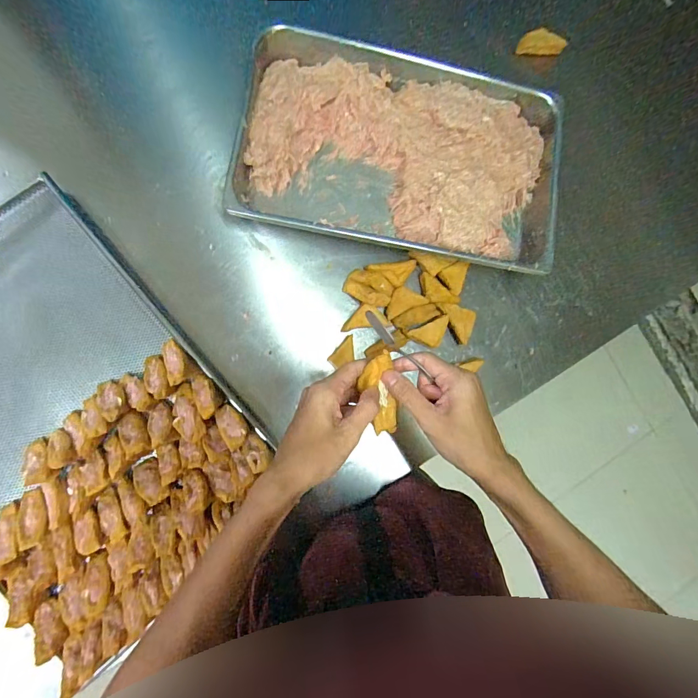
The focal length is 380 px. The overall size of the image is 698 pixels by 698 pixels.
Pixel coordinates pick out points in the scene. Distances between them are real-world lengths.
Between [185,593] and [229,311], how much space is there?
41.6 centimetres

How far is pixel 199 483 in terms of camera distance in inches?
21.69

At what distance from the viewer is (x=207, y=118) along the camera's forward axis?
45.11 inches

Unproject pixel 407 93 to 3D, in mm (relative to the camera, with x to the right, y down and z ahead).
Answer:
(103, -448, 663)

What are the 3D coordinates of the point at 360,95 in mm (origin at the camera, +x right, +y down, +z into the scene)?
(20, -434, 649)

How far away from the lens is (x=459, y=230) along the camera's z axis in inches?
24.72

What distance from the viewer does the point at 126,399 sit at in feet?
1.831

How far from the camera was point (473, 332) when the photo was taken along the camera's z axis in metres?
0.683

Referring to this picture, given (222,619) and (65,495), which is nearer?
(222,619)

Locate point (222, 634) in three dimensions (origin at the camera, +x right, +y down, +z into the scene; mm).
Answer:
(-106, 237, 314)

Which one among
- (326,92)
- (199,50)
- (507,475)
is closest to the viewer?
(507,475)

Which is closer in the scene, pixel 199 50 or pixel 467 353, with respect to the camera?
pixel 467 353

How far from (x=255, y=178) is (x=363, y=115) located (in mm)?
219

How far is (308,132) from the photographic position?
63.7 centimetres

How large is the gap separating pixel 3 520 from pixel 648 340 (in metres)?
2.532

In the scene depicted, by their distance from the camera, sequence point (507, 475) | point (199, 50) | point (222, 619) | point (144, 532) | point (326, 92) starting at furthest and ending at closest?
point (199, 50) > point (326, 92) > point (144, 532) > point (507, 475) > point (222, 619)

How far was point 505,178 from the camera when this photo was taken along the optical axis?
66.7cm

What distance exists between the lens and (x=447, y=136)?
0.659 m

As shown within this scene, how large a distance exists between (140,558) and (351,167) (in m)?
0.701

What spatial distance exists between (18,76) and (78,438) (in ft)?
3.477

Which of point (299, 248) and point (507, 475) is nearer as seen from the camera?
point (507, 475)

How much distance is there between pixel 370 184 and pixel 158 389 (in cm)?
48.7

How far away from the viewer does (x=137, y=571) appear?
533 millimetres
